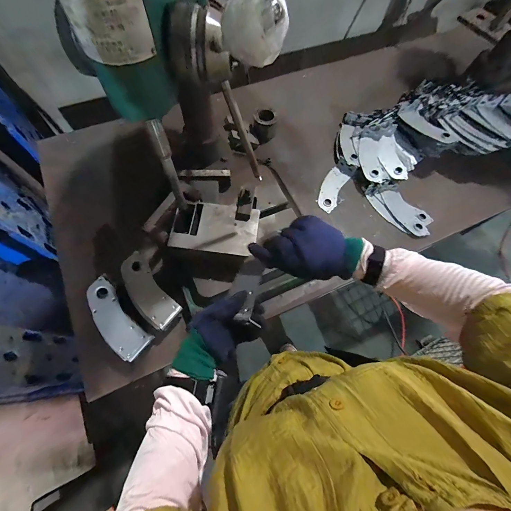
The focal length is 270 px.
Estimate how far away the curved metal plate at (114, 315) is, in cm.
56.2
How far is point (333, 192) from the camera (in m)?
0.809
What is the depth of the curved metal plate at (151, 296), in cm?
60.2
